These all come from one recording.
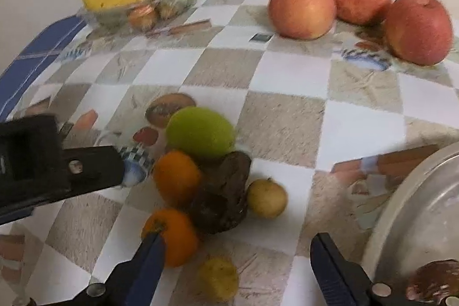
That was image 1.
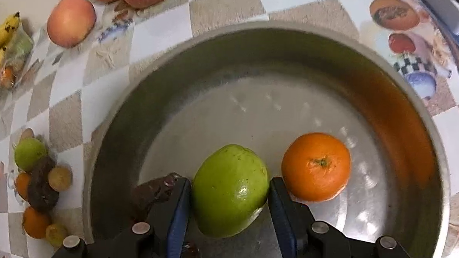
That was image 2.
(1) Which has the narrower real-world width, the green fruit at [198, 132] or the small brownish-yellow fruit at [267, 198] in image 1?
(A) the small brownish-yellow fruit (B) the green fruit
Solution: A
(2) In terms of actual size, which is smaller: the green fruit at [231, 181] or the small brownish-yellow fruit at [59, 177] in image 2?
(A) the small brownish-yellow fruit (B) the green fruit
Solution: A
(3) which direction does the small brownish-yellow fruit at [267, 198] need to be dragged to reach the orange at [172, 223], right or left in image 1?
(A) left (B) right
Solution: A
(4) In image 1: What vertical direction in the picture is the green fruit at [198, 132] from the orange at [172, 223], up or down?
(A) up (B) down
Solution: A
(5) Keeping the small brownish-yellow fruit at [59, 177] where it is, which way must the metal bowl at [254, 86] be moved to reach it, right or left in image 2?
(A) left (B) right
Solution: A
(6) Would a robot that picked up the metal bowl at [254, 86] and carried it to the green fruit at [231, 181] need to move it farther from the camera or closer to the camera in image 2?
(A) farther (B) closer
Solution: B
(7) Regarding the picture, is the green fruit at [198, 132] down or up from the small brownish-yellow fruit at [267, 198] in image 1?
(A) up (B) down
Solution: A
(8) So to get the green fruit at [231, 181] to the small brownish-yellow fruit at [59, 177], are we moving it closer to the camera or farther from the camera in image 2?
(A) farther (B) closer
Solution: A
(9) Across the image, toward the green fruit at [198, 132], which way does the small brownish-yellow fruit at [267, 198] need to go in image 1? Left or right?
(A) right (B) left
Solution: B
